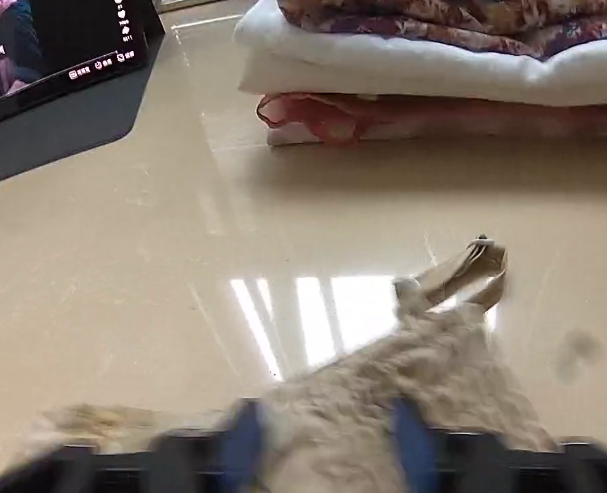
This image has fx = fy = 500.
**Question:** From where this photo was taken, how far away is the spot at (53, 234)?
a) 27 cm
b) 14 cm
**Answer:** a

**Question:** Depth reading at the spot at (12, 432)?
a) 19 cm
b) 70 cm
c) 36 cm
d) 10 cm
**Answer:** a

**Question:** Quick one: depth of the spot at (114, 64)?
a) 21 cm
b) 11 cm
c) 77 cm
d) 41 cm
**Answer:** d

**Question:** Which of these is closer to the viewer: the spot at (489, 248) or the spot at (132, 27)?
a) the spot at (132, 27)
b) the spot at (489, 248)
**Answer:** b

